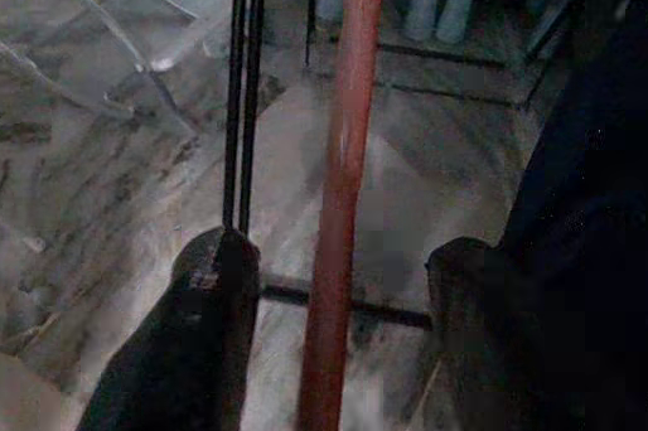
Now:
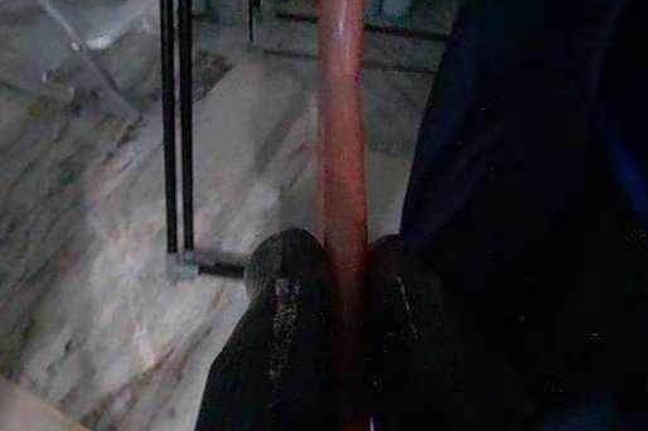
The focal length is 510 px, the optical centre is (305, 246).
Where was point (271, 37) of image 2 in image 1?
[325, 61]
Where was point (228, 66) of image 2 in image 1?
[281, 88]
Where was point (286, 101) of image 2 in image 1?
hidden
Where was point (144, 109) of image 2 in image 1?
[199, 129]
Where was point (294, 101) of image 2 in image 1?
hidden
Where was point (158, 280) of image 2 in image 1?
hidden
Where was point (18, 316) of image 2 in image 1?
[72, 328]
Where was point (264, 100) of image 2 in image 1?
[316, 123]
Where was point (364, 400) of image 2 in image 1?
on the gripper
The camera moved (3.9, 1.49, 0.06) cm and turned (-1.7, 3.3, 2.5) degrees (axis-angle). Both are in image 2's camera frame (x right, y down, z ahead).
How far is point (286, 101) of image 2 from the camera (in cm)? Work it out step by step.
Same point in image 1: hidden, so can't triangulate
Depth ≈ 111.6 cm
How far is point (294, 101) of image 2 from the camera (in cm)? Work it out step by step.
Same point in image 1: hidden, so can't triangulate
Depth ≈ 111.7 cm
